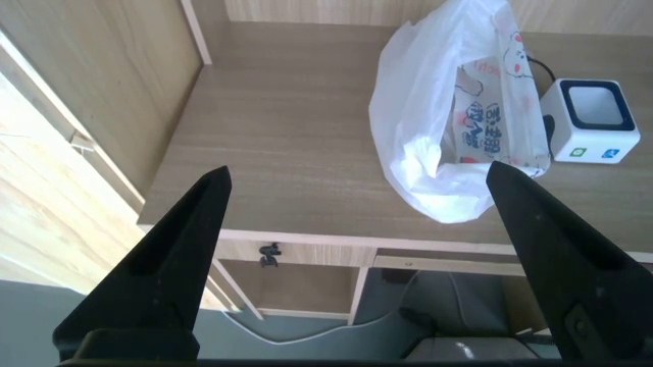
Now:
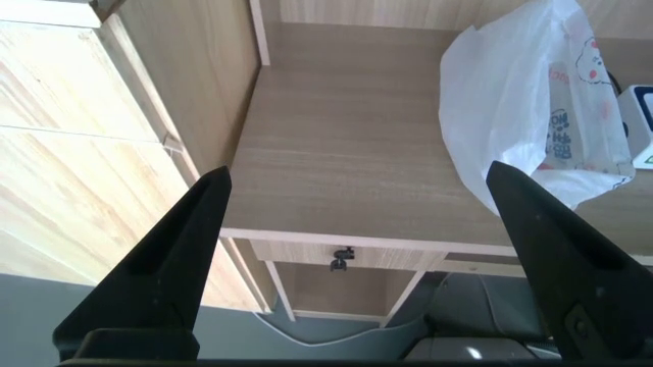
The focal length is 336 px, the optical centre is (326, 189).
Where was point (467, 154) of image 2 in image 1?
[384, 148]
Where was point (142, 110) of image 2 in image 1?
[37, 108]
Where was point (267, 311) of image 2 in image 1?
[235, 309]
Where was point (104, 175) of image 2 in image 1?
[26, 174]
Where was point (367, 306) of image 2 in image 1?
[333, 304]
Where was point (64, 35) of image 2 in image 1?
out of view
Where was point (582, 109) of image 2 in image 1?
[509, 103]
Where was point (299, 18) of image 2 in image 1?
[246, 17]
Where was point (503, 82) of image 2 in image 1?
[416, 76]
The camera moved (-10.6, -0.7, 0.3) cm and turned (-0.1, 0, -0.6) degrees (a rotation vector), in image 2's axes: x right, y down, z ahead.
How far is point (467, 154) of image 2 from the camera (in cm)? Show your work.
Same point in image 1: (384, 148)
Lens distortion: small
With the camera's turn undone = (384, 148) rotated by (0.1, 0, 0.6) degrees = (384, 148)
Disparity in x = 384 - 467 = -83 px
Pixels from centre = 384 - 326 = 58 px
Depth = (focal length × move right - pixels from centre × move ahead) / disparity = (336 × (-10.6) - 58 × 0.3) / (-83) = (-3561.6 - 17.4) / (-83) = -3579 / (-83) = 43.1 cm
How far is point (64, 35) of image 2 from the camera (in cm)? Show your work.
Same point in image 1: out of view, so can't triangulate
Depth by eye ≈ 26.0 cm
